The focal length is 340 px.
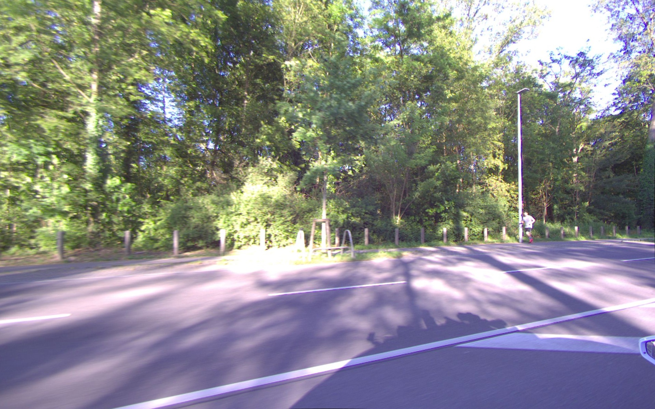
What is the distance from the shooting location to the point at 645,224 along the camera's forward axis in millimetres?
34334

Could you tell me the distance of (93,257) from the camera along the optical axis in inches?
428

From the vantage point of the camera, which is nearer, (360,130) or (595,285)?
(595,285)

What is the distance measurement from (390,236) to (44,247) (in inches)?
559

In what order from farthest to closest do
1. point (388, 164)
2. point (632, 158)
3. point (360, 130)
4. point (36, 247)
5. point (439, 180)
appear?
point (632, 158), point (439, 180), point (388, 164), point (36, 247), point (360, 130)

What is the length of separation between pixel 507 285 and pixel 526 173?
99.2 ft

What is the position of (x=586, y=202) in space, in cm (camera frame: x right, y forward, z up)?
(2394, 3130, 40)

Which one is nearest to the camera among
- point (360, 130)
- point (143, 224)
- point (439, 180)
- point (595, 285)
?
point (595, 285)

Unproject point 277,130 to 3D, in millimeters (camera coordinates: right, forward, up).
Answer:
(-2761, 17559, 3844)

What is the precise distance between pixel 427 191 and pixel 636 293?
12.8 metres

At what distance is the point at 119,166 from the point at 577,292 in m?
18.7

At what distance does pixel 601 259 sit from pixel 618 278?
12.3 feet

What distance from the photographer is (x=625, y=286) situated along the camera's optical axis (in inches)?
277

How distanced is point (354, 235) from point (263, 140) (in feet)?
21.8

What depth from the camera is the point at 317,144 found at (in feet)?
39.6

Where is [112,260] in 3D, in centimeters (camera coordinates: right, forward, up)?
(-664, 1023, -156)

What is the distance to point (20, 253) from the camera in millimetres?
10989

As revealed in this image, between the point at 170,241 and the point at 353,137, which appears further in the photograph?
the point at 170,241

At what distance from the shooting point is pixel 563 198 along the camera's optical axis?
109ft

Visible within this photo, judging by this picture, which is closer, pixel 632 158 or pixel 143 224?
pixel 143 224

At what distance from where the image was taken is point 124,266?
882 cm

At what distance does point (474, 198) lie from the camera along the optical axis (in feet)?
66.9

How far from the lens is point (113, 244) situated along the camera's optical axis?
42.7ft
